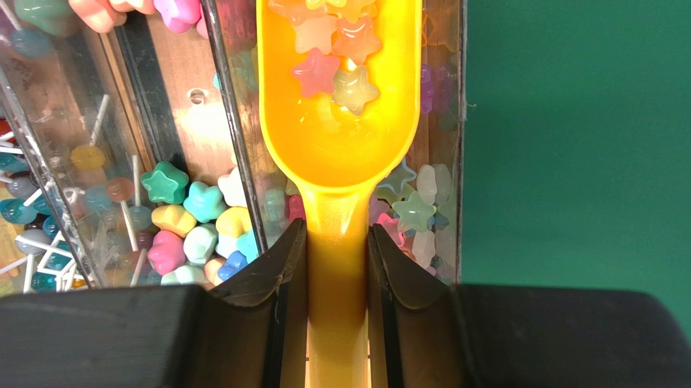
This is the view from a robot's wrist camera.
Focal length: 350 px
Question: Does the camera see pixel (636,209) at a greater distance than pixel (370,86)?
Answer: Yep

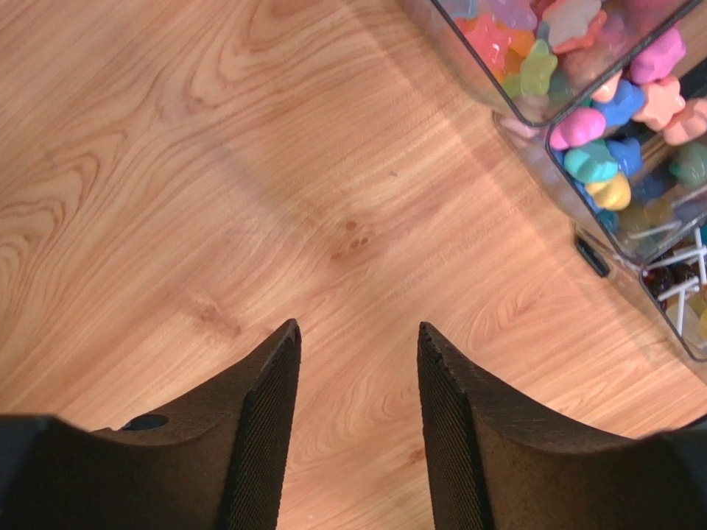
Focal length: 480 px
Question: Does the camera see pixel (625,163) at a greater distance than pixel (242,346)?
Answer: Nope

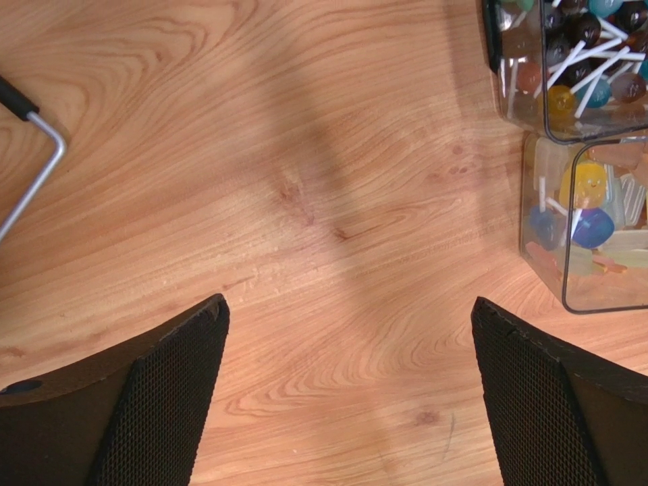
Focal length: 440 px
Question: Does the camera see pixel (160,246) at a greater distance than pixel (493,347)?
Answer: Yep

